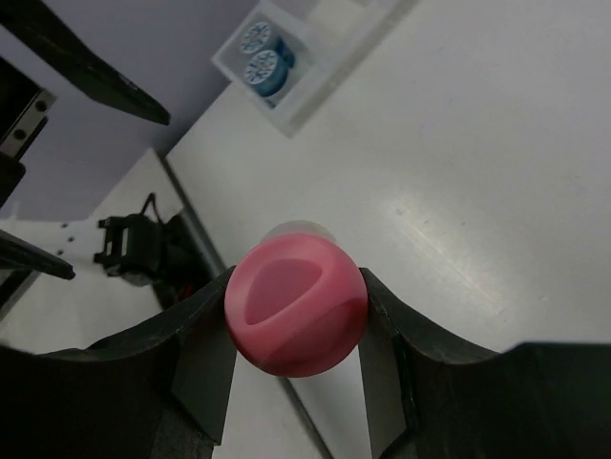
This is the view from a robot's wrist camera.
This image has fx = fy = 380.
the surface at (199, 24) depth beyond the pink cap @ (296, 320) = 54.7 cm
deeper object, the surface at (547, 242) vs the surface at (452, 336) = the surface at (547, 242)
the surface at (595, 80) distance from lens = 39.7 cm
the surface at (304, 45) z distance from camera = 53.8 cm
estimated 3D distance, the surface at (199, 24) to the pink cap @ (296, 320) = 69.1 cm
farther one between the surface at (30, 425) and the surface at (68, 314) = the surface at (68, 314)
